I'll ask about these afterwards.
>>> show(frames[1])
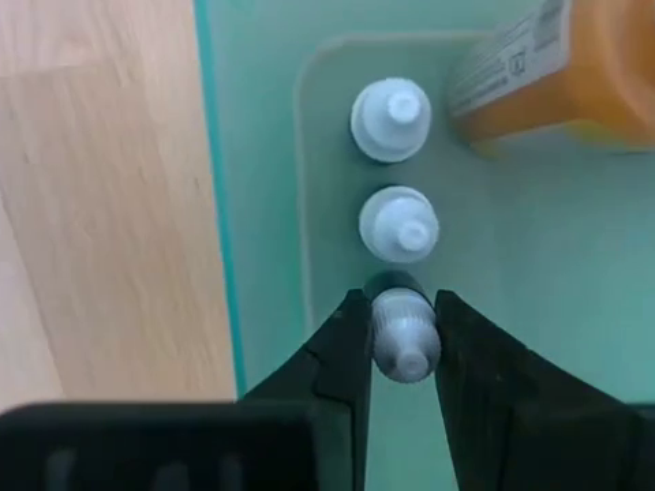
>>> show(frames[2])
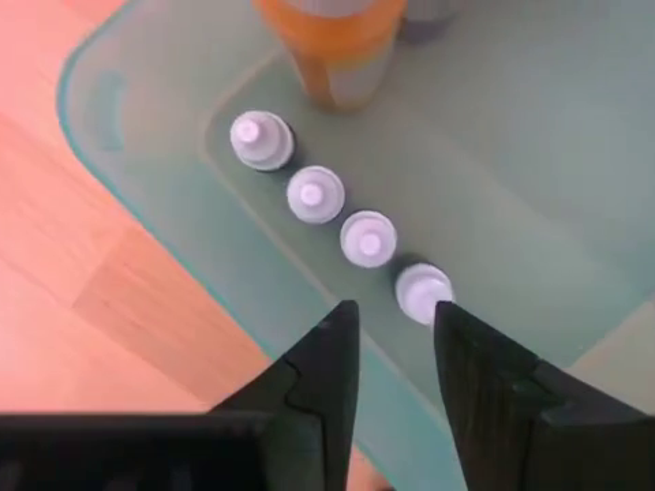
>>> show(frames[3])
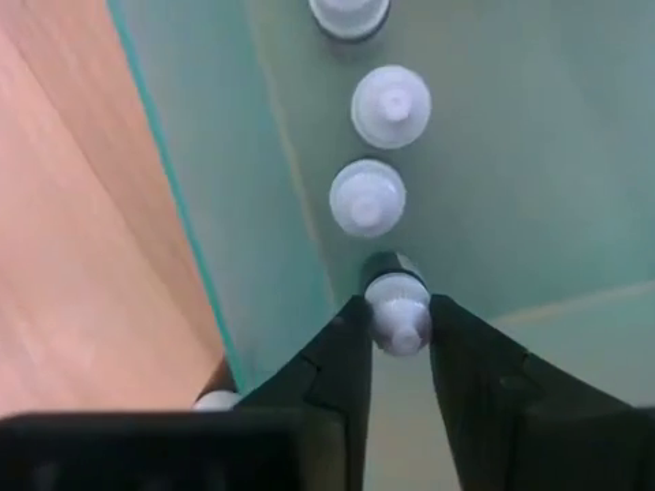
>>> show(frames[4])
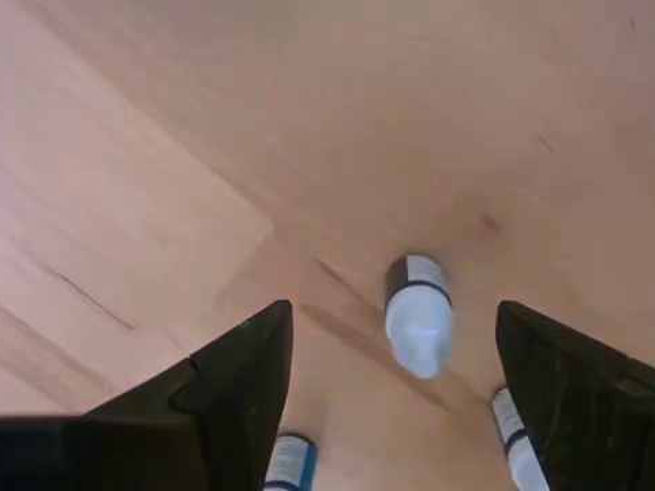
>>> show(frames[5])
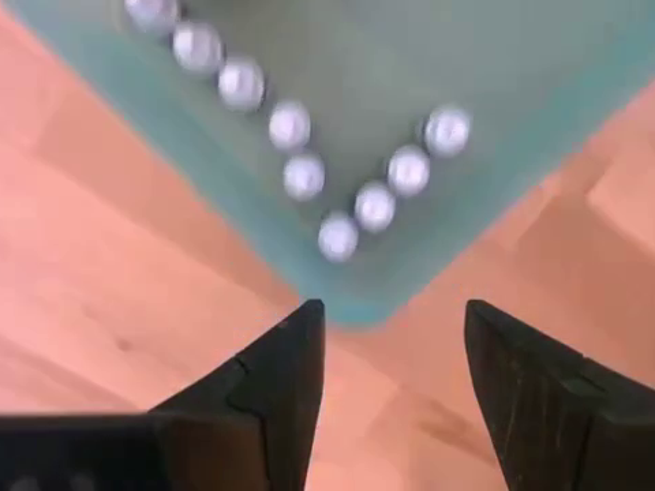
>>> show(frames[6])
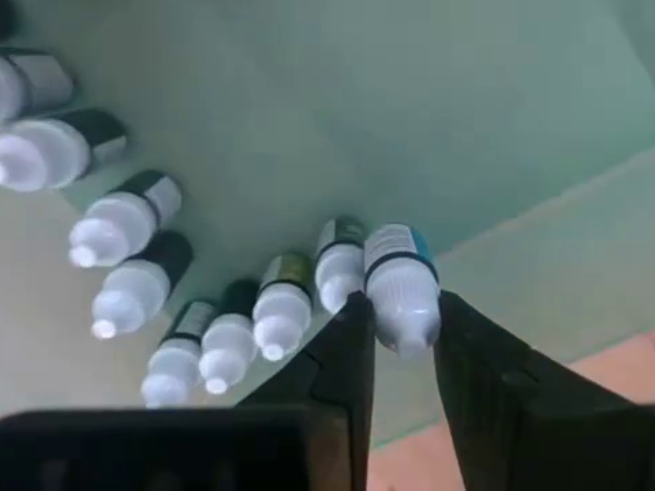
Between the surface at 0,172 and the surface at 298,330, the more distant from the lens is the surface at 298,330.
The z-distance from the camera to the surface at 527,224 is 15.9 cm.
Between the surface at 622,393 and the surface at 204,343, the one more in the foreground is the surface at 204,343.
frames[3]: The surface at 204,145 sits 13.4 cm from the camera.
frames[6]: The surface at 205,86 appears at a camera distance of 14.8 cm.
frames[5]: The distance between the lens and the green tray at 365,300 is 24.0 cm.
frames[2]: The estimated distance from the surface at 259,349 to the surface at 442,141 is 10.6 cm.
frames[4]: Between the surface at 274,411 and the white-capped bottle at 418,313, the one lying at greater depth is the white-capped bottle at 418,313.
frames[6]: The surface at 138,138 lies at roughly 15.6 cm from the camera.
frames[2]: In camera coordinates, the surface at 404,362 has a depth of 17.6 cm.
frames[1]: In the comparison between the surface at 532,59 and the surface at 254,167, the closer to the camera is the surface at 532,59.
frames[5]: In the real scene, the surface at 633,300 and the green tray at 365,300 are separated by 15.0 cm, point to point.
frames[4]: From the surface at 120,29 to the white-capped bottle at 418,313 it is 11.5 cm.
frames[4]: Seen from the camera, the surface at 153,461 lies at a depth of 4.3 cm.
